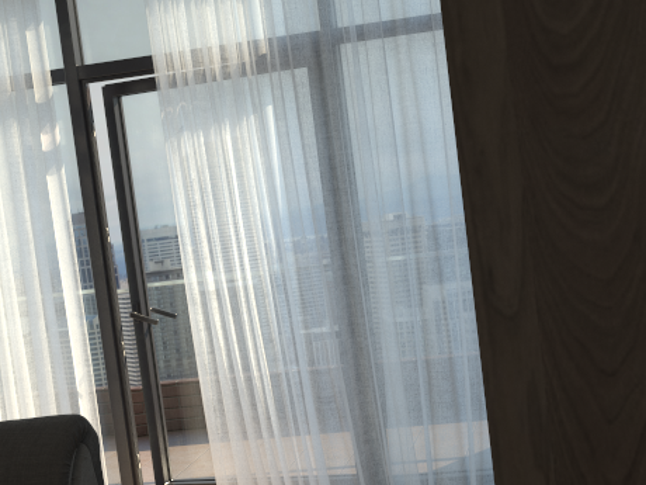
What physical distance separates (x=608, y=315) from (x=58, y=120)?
521 centimetres

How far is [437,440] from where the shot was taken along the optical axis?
517 cm

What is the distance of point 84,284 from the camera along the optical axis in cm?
578

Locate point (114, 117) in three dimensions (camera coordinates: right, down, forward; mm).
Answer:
(-971, -581, 5840)

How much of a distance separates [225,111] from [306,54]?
42 centimetres

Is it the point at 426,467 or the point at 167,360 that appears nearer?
the point at 426,467

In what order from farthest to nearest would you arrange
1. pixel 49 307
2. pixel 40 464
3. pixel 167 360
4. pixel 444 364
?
pixel 167 360
pixel 49 307
pixel 444 364
pixel 40 464

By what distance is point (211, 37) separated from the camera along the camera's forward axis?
525 centimetres

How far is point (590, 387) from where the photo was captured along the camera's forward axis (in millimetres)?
777

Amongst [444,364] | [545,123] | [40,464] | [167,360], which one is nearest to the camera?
[545,123]

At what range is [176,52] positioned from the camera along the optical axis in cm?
527

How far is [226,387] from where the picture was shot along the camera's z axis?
5.11 metres

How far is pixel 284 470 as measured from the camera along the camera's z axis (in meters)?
5.12

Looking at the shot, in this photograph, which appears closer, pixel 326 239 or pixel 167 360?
pixel 326 239

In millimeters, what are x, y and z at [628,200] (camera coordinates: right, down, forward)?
(188, -26, 765)

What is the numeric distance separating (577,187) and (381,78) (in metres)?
4.43

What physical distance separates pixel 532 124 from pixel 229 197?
4.48 metres

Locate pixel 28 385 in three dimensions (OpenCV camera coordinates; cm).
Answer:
(-132, 64, 558)

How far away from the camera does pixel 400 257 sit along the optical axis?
520 centimetres

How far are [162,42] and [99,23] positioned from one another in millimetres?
540

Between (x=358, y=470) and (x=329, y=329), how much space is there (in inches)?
24.0

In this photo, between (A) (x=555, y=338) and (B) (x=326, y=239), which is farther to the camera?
(B) (x=326, y=239)

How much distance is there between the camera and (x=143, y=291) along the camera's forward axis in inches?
233
